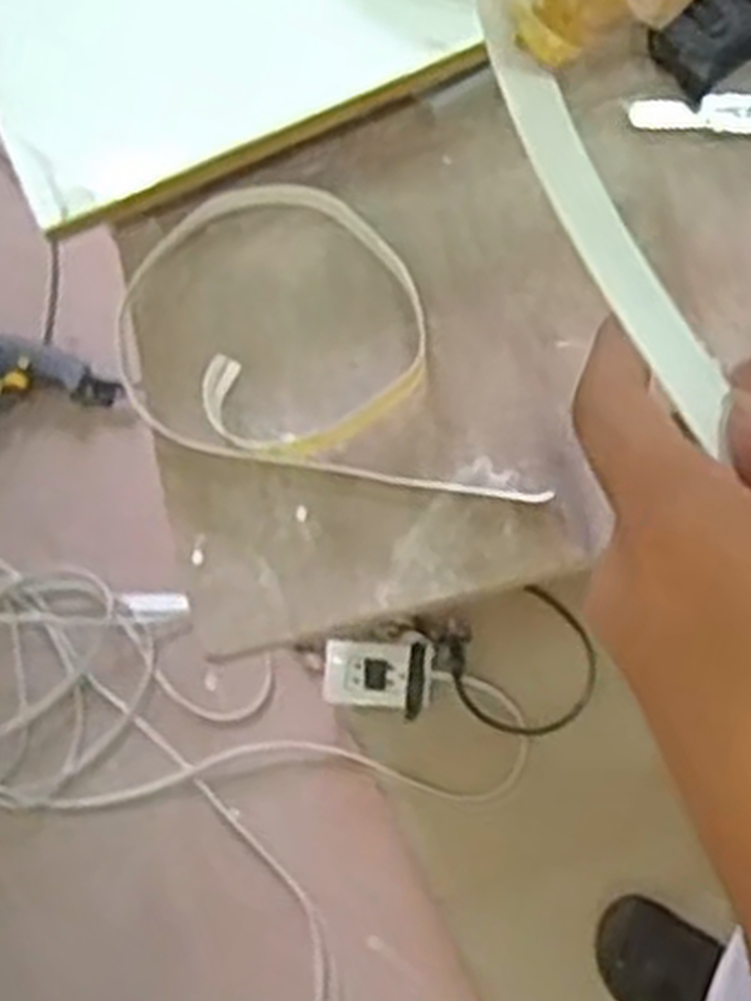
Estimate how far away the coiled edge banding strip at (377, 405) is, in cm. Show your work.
Edge pixels: (142, 421), (553, 492)
Actual size ≈ 25.3 cm
Apparent size = √((553 - 142)² + (492 - 421)²) = 417 px
Focal length ≈ 1330 px
Distance from the camera = focal length · actual size / apparent size = 1330 · 25.3 / 417 = 80.7 cm
